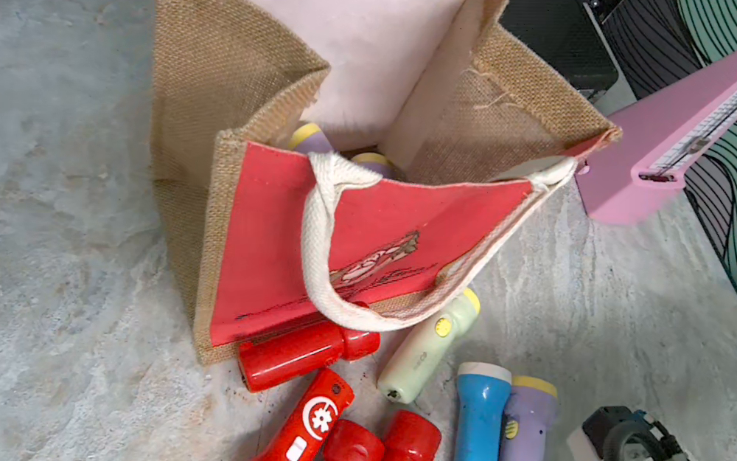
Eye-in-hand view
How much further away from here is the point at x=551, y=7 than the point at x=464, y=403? 0.249 metres.
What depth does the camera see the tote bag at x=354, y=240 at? 0.295 metres.
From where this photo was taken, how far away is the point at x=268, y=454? 0.357 metres.
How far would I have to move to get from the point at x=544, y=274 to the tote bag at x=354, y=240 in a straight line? 0.352 metres.
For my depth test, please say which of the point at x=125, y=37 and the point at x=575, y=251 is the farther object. The point at x=575, y=251.
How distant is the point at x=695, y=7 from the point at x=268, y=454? 0.817 metres.
